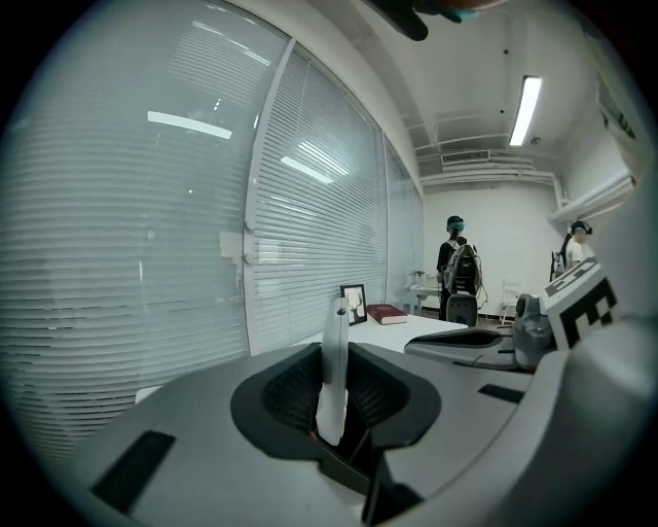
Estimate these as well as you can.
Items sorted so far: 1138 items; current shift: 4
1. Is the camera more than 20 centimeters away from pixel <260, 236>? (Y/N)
Y
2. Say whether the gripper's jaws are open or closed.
The jaws are closed around a slim white object.
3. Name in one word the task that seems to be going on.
Tidying
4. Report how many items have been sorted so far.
1138 items
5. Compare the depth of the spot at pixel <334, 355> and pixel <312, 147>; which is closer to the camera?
spot at pixel <334, 355>
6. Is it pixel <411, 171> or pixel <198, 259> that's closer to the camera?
pixel <198, 259>
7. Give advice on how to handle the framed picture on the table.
Hold it gently by the edges of its frame and avoid pressing on the front.
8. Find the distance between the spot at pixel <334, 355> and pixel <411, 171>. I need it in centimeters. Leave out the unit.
291.8
